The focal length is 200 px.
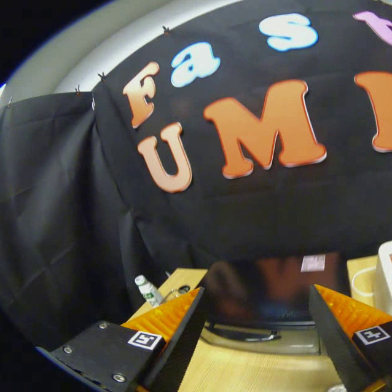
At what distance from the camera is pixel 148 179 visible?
94.0 cm

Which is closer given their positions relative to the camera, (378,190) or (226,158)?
(378,190)

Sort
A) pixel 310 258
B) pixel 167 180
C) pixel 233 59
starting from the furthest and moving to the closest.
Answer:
1. pixel 167 180
2. pixel 233 59
3. pixel 310 258

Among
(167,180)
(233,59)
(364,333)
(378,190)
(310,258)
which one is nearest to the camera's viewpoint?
(364,333)

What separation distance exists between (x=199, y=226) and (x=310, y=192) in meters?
0.485

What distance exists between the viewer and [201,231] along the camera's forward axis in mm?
863

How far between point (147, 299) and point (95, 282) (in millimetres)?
545

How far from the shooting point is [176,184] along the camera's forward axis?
2.781 feet

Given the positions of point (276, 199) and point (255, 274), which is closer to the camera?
point (255, 274)

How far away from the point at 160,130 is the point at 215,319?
768 millimetres

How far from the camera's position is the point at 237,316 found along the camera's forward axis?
263mm

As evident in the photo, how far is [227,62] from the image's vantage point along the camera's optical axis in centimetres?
53.9

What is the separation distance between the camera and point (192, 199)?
32.43 inches

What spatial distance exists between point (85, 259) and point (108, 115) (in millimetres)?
850

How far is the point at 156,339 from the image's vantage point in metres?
0.069

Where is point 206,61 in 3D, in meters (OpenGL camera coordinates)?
(-0.010, 0.555, -0.573)

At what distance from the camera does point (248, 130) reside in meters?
0.583

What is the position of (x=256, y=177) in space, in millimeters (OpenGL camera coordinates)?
(194, 72, -631)

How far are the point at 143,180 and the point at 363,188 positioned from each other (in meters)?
0.909

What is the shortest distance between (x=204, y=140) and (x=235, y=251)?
512 mm

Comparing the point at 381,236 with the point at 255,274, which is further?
the point at 381,236

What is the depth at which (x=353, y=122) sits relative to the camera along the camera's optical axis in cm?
40.4

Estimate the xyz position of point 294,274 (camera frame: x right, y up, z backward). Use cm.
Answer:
(17.0, -16.4, -30.2)
